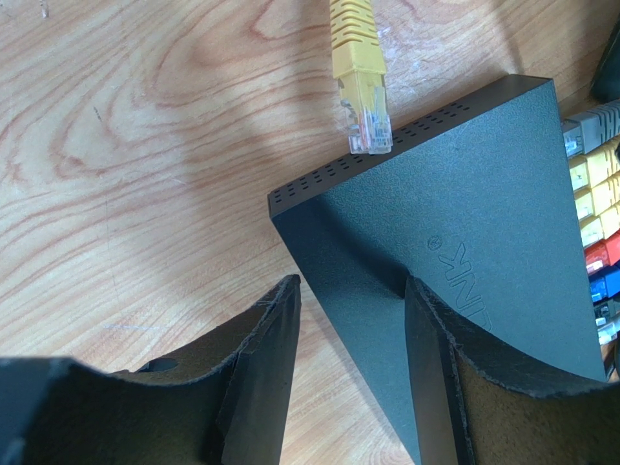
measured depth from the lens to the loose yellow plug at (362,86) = 11.3 cm
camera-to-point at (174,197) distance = 15.1 cm
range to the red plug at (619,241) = 16.1 cm
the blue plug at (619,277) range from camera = 16.7 cm
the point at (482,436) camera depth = 5.8 cm
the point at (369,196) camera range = 13.3 cm
